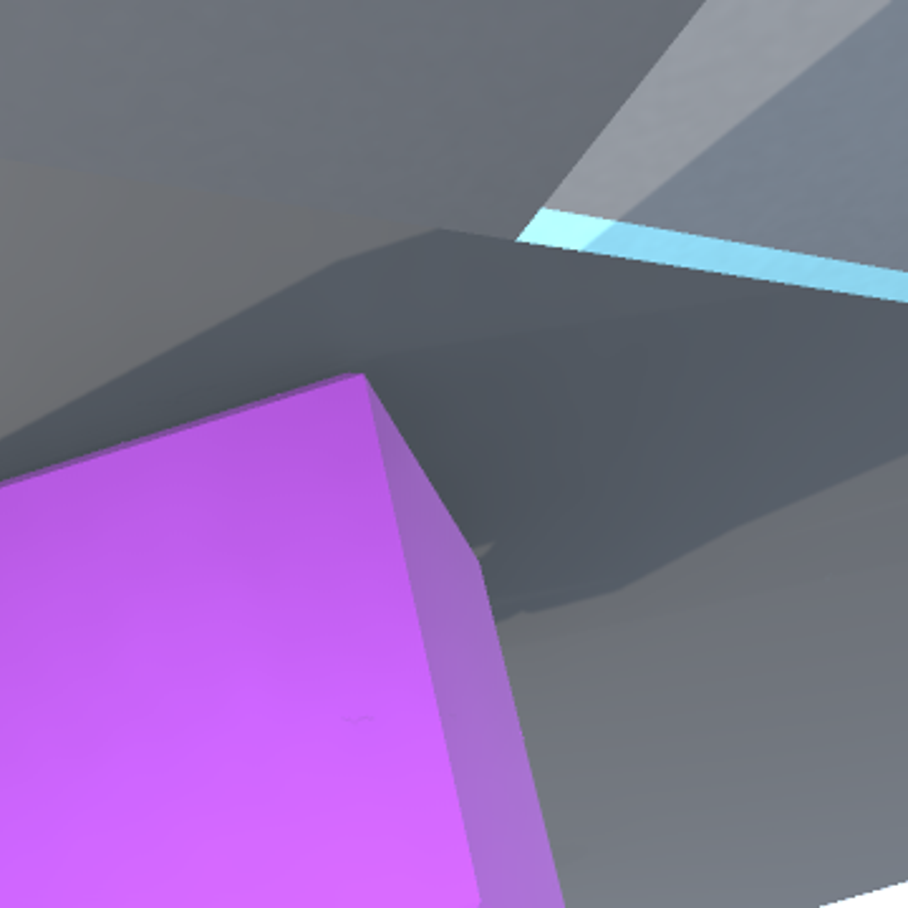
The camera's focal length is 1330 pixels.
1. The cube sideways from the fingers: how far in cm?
1.0 left
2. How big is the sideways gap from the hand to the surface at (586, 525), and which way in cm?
1.5 right
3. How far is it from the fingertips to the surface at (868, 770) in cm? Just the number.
15.1
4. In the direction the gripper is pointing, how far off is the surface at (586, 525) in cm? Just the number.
1.0
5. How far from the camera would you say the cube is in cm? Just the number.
7.7
